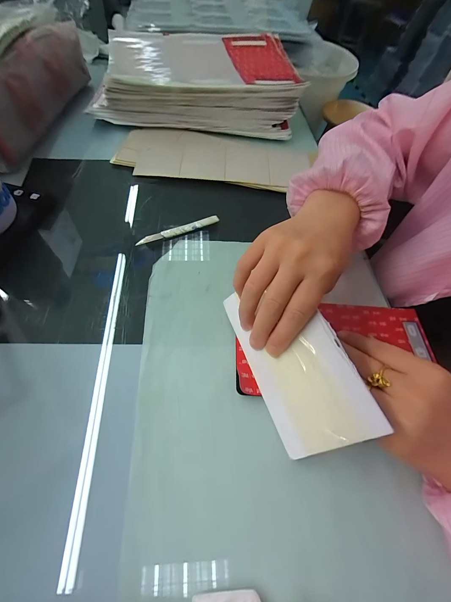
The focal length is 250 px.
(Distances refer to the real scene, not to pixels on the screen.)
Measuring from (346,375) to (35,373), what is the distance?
365 millimetres

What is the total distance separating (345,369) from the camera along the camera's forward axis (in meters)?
0.193

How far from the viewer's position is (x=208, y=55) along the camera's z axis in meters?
0.483

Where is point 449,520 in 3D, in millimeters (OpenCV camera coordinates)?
(144, 142, 179)

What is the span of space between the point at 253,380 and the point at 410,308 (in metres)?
0.202

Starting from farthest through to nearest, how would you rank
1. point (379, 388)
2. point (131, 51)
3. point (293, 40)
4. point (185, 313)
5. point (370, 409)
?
1. point (293, 40)
2. point (131, 51)
3. point (185, 313)
4. point (379, 388)
5. point (370, 409)

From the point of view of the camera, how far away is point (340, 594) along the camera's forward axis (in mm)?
184

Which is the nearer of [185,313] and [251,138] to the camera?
[185,313]

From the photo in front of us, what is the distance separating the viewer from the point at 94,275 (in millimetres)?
434

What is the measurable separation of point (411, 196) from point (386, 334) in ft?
0.623

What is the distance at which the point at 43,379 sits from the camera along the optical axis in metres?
0.326

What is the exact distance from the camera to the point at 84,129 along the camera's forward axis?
0.416m

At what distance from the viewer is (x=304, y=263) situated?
199 millimetres

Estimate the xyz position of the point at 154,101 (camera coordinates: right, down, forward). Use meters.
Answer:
(-0.111, -0.309, 0.380)

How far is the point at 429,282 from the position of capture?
27.4cm

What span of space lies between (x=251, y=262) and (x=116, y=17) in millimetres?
755

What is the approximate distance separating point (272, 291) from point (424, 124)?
237 mm

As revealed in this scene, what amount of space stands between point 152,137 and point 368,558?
55.1 cm

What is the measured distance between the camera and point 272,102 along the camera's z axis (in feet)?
1.353

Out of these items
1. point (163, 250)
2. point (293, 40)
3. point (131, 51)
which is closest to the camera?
point (163, 250)

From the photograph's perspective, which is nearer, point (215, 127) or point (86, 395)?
point (86, 395)

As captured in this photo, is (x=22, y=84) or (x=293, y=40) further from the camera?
(x=293, y=40)

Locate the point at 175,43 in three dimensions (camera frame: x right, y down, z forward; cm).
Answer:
(-9.5, -48.0, 46.0)
